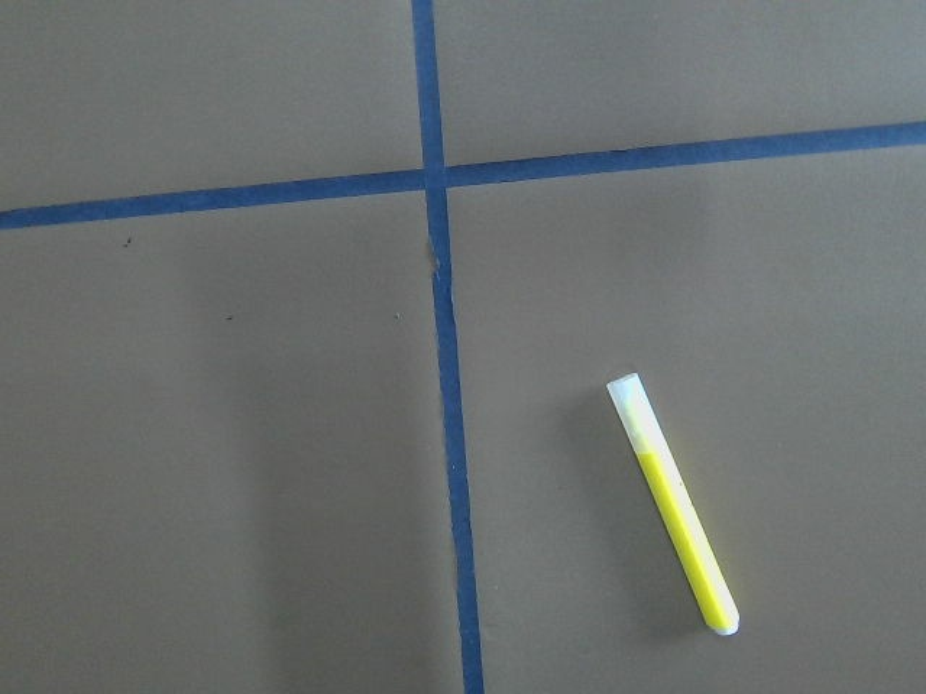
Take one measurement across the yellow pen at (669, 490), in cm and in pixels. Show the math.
Physical span: about 13.6 cm
Opposite edges: (621, 377), (729, 633)
Span in pixels = sqrt((729 - 621)^2 + (633 - 377)^2) = 278 px
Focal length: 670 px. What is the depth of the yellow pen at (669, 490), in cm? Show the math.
Distance = focal length * physical span / span in pixels = 670 * 13.6 / 278 = 32.8 cm
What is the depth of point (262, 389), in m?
0.340
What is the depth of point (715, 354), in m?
0.321
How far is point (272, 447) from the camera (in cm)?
34.2
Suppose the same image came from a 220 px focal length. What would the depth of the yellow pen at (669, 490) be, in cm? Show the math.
Distance = focal length * physical span / span in pixels = 220 * 13.6 / 278 = 10.8 cm
